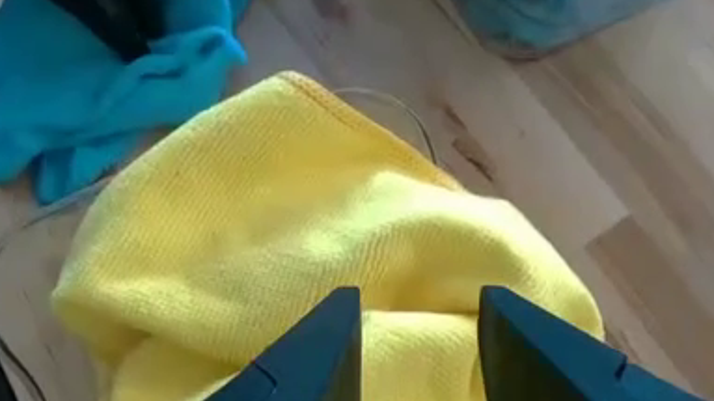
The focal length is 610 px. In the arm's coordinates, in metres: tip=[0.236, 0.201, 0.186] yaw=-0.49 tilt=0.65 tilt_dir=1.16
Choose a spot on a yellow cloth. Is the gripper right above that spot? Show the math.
Yellow cloth: pixel (282, 206)
Spot straight below the gripper: (418, 341)
Offset right in the image: about -0.045 m
Offset up in the image: about 0.045 m
Image right, in the arm's axes = (cos(yaw), sin(yaw)) = (cos(-0.49), sin(-0.49)) = (0.882, -0.471)
Image up, in the arm's axes = (-sin(yaw), cos(yaw)) = (0.471, 0.882)
Move = offset right * image right + offset up * image up = -0.045 * (0.882, -0.471) + 0.045 * (0.471, 0.882) = (-0.018, 0.061) m
Target = tip + move = (0.236, 0.201) + (-0.018, 0.061) = (0.218, 0.262) m
Distance to move = sqrt((-0.018)^2 + 0.061^2) = 0.064 m
Lined up (within 0.02 m)? 0.064 >= 0.02, so no
